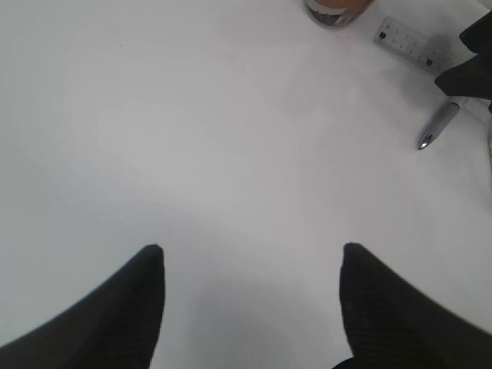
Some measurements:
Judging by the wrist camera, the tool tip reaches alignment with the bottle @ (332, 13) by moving up.
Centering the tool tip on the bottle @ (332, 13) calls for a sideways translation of 6.7 cm right.
